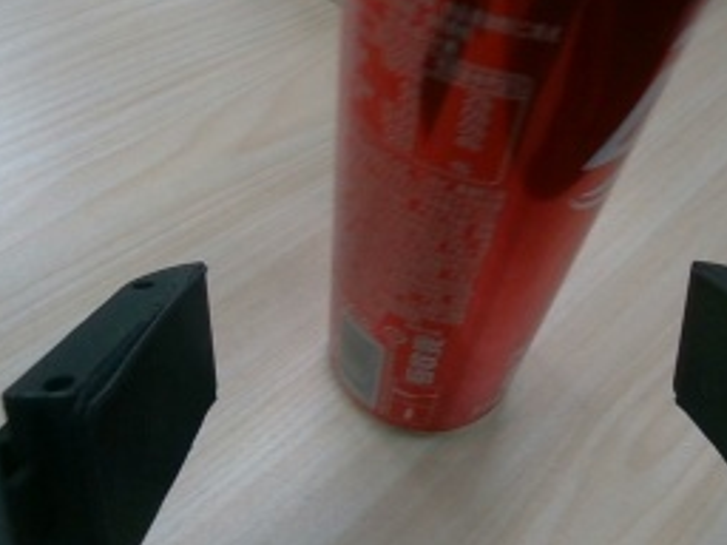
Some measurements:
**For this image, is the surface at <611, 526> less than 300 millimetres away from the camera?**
Yep.

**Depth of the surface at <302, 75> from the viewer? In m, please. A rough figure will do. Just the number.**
0.28

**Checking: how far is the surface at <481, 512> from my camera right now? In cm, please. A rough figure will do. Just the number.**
16

